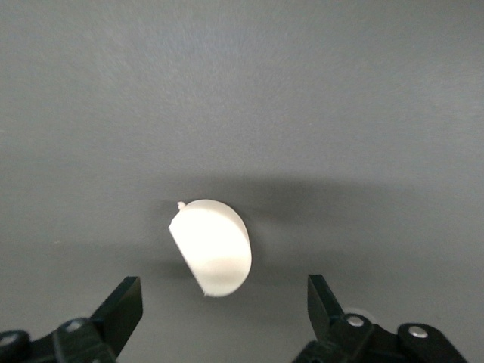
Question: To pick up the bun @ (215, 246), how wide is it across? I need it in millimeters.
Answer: 46mm

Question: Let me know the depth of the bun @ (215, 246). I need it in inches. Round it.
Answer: 8in

